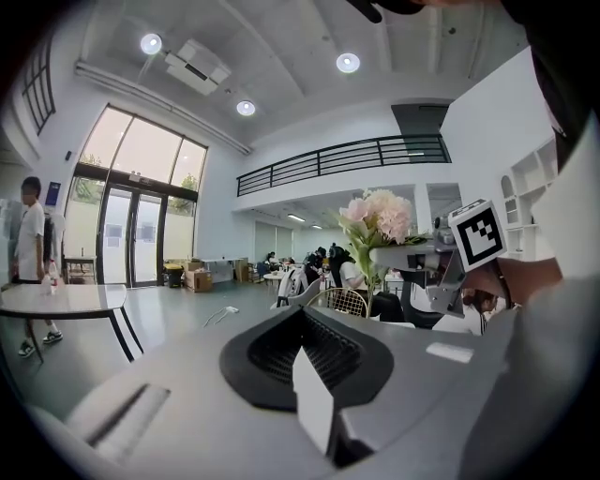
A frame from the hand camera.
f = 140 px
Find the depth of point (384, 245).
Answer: 20.1 centimeters
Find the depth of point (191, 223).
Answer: 373.0 centimeters
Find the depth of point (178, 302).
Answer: 221.5 centimeters
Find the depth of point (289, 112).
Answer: 392.8 centimeters
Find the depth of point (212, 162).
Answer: 394.8 centimeters
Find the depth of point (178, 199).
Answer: 333.5 centimeters
